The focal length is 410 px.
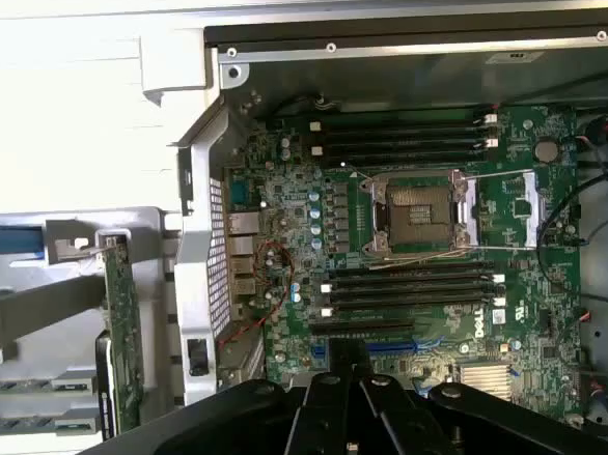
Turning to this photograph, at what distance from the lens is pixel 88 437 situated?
0.356m

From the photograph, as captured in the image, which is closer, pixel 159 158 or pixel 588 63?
pixel 588 63

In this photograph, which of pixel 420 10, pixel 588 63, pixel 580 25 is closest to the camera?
pixel 580 25

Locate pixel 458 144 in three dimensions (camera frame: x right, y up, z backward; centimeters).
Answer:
(13.4, 7.2, -35.2)

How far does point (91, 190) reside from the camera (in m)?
0.382

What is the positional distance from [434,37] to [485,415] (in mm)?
180

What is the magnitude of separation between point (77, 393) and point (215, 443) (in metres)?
0.333

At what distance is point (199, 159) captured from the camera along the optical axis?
22.4 cm

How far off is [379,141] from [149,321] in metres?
0.264

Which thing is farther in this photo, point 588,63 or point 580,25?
point 588,63

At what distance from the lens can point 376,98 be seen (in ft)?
1.072

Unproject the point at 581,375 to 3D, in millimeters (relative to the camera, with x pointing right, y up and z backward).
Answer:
(253, -135, -358)

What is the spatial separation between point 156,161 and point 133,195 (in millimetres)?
38

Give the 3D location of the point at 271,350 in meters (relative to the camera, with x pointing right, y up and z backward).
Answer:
(-0.029, -0.110, -0.363)

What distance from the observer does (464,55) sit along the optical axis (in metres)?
0.210

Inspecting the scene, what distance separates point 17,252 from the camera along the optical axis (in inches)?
12.54

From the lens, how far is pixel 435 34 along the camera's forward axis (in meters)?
0.204

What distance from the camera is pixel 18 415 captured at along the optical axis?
37.4cm

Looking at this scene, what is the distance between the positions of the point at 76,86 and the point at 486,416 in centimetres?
41.9

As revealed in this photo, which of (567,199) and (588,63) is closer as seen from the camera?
(588,63)

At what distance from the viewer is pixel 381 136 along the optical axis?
353mm

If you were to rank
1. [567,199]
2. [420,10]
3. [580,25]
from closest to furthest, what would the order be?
[580,25] → [567,199] → [420,10]

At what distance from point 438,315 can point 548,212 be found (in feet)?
0.438
